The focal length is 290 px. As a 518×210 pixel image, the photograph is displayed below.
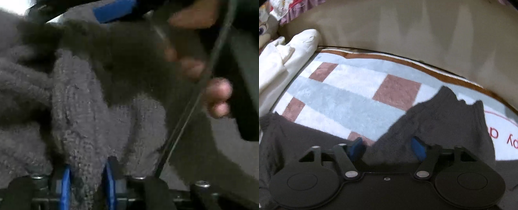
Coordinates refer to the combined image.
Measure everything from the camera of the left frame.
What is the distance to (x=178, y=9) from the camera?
0.681ft

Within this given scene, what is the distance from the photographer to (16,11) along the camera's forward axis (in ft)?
0.84

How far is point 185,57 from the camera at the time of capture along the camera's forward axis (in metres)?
0.21

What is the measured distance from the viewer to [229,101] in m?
0.19

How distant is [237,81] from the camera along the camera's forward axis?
0.604 feet

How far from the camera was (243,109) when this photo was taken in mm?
186

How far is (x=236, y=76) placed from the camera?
18.4 centimetres
